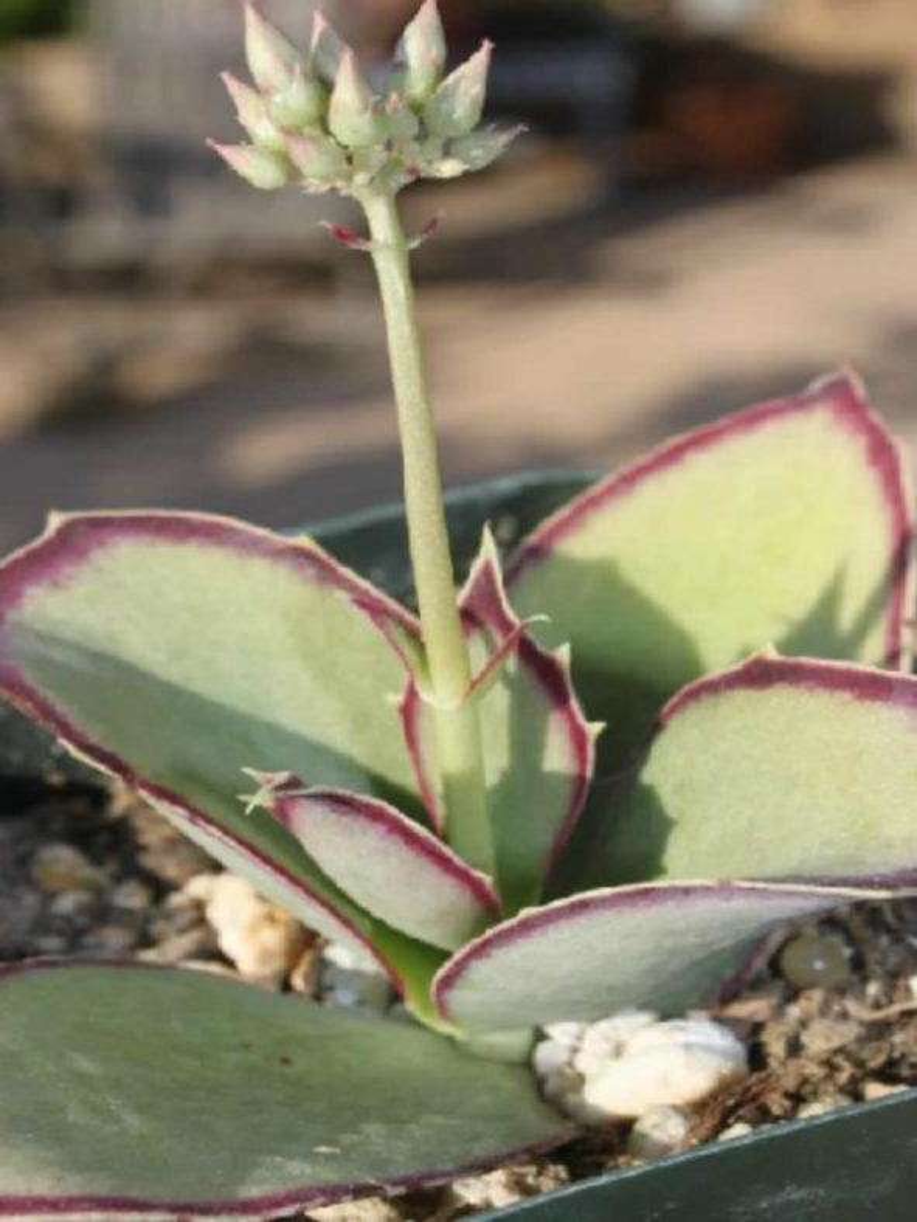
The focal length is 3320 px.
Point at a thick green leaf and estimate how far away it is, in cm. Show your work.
Position in the image: (616, 951)
Endpoints: (436, 994), (877, 892)
Apparent size = sqrt((877 - 436)^2 + (994 - 892)^2) = 453 px
Physical size ≈ 4.1 cm
Distance from the camera = focal length * physical size / apparent size = 3320 * 4.1 / 453 = 30.0 cm
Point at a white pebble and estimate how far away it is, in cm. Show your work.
Position in the image: (636, 1066)
Endpoints: (537, 1077), (745, 1053)
Apparent size = sqrt((745 - 537)^2 + (1077 - 1053)^2) = 209 px
Physical size ≈ 2.1 cm
Distance from the camera = focal length * physical size / apparent size = 3320 * 2.1 / 209 = 33.4 cm
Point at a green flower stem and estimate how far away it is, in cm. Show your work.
Position in the image: (430, 546)
Endpoints: (379, 193), (477, 867)
Apparent size = sqrt((477 - 379)^2 + (867 - 193)^2) = 681 px
Physical size ≈ 6.3 cm
Distance from the camera = focal length * physical size / apparent size = 3320 * 6.3 / 681 = 30.7 cm
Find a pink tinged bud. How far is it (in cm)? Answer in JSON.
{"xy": [354, 109], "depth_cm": 27.9}
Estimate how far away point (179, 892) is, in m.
0.378
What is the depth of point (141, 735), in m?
0.330
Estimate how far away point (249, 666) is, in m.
0.343
